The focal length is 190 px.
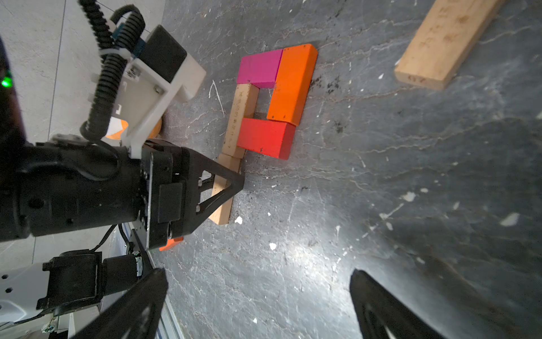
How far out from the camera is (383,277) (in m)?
0.120

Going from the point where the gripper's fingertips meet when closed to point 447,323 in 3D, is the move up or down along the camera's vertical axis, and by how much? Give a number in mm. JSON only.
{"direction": "down", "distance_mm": 24}

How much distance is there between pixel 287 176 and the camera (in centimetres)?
17.8

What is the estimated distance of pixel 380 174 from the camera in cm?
12.6

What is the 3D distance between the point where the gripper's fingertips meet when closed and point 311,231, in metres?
0.074

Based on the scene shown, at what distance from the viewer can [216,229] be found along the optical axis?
248mm

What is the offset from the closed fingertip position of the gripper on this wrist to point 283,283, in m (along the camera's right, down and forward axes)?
(0.020, 0.044, 0.075)

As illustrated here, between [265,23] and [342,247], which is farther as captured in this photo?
[265,23]

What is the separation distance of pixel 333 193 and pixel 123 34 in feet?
0.587

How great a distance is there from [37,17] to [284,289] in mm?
695

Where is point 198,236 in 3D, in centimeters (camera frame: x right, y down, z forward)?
(-9.0, 9.1, 27.6)

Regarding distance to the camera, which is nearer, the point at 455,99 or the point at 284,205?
the point at 455,99

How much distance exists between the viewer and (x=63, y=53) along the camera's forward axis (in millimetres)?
447

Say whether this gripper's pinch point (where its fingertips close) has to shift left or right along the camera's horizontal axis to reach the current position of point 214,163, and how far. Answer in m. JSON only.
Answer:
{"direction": "left", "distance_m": 0.044}

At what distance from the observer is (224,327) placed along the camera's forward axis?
21.9 centimetres

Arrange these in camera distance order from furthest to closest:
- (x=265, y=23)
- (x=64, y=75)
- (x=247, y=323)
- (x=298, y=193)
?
(x=64, y=75) > (x=265, y=23) > (x=247, y=323) > (x=298, y=193)

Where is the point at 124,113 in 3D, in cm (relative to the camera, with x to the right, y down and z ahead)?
(-10.1, -3.9, 14.1)

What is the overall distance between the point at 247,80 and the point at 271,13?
0.078 m

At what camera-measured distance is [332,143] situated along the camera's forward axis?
0.496 ft

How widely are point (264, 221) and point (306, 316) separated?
81 mm

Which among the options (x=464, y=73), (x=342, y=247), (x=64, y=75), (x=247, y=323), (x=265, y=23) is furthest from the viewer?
(x=64, y=75)

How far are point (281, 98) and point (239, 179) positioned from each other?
8.9 cm

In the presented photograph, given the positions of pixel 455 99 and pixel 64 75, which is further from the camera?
pixel 64 75

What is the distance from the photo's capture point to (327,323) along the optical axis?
141 millimetres

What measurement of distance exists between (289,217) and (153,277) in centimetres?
11.7

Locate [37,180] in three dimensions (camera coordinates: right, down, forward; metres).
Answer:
(-0.132, 0.006, 0.112)

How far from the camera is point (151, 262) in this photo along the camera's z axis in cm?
39.6
